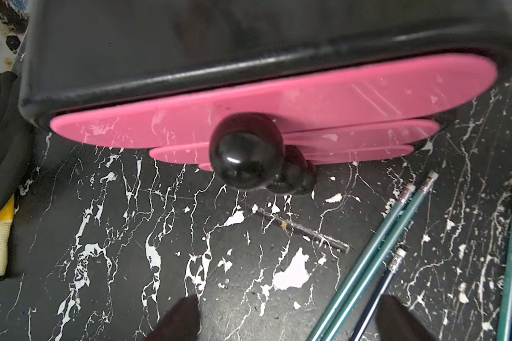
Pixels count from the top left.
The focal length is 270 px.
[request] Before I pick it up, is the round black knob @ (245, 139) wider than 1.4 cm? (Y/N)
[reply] Y
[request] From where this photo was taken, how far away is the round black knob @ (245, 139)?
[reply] 9.7 cm
